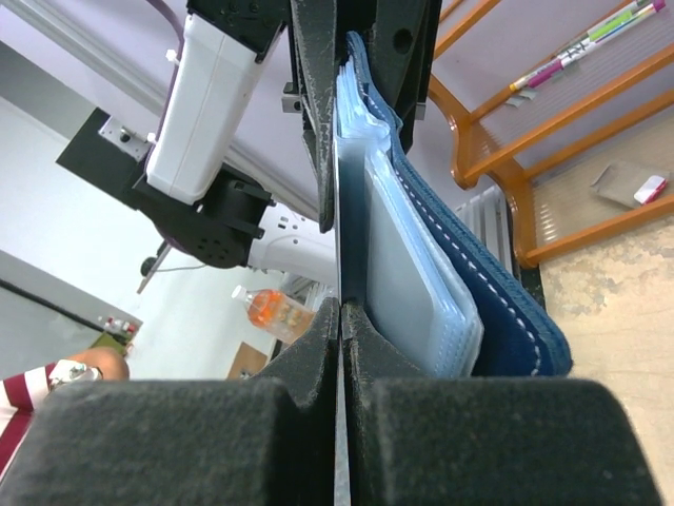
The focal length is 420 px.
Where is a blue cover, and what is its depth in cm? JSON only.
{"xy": [522, 342], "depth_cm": 8.7}
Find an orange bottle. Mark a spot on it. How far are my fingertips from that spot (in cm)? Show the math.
Where the fingertips would meet: at (340, 302), depth ≈ 15.0 cm
Orange bottle: at (272, 310), depth ≈ 86.3 cm
Ahead = object depth - fingertip depth = 86.3 - 15.0 = 71.3 cm
Right of the fingertips ≈ -14.8 cm
Down from the fingertips ≈ 9.2 cm
Distance = √(ahead² + right² + down²) = √(71.3² + (-14.8)² + 9.2²) = 73.4 cm
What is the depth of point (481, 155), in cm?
56.0
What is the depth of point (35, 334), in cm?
241.2
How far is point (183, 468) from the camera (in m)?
0.03
